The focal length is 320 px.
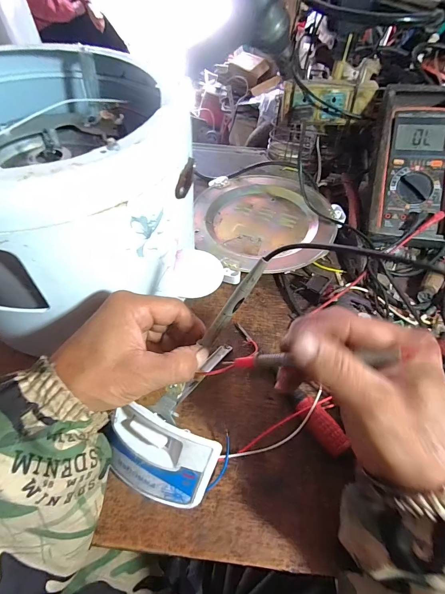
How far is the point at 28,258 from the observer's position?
219 millimetres

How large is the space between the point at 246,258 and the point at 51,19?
8.544 ft

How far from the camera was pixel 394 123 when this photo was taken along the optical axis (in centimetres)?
44.1

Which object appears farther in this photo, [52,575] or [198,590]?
[198,590]

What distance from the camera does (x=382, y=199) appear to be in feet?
1.425

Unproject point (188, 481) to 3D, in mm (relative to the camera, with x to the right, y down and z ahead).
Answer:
(-26, 143, 247)

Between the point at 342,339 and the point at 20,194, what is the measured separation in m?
0.215

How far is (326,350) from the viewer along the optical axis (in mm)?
186

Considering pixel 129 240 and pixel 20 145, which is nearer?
pixel 129 240

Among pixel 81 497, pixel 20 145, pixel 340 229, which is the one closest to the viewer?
pixel 81 497

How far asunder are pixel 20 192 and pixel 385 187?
43.2 cm

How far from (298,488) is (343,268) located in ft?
0.903

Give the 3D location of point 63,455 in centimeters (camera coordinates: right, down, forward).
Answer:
(-10.0, 10.0, 20.1)

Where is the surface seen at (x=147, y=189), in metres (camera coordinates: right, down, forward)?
(-0.055, -0.078, 0.231)

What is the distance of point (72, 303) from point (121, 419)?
104 mm

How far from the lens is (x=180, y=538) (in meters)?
0.255

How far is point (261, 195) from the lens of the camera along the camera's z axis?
1.658ft

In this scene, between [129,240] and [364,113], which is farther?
[364,113]

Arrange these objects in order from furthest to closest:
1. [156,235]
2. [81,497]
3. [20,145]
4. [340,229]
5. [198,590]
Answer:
1. [198,590]
2. [340,229]
3. [20,145]
4. [156,235]
5. [81,497]

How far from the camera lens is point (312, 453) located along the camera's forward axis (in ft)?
0.943

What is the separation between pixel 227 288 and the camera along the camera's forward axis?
40.6cm

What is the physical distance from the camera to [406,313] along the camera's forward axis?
38.3cm

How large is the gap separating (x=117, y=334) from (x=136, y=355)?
0.065 ft
